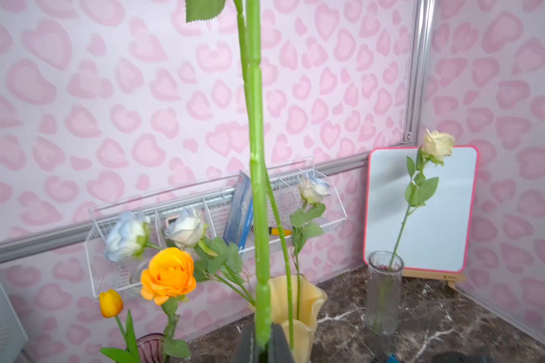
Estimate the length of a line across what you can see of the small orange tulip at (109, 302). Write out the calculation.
Physical size: about 4.1 cm
Opposite edges: (106, 291), (114, 315)
Size in the image = sqrt((114 - 106)^2 + (315 - 291)^2) = 25 px
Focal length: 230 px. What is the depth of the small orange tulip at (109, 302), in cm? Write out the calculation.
Depth = focal length * physical size / size in the image = 230 * 4.1 / 25 = 37.7 cm
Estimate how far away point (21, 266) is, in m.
0.508
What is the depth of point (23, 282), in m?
0.518
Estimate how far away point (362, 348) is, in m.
0.580
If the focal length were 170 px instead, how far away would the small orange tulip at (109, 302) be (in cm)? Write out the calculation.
Depth = focal length * physical size / size in the image = 170 * 4.1 / 25 = 27.9 cm
